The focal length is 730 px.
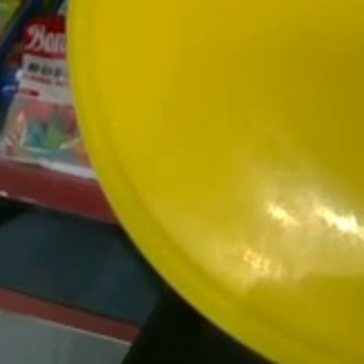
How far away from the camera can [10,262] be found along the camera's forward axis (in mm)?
1273

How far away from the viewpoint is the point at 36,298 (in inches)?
48.83

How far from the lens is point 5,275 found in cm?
126.8

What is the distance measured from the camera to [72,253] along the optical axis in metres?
1.248

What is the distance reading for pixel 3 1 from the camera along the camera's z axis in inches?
34.59

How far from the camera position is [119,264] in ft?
3.993

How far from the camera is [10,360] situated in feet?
4.187
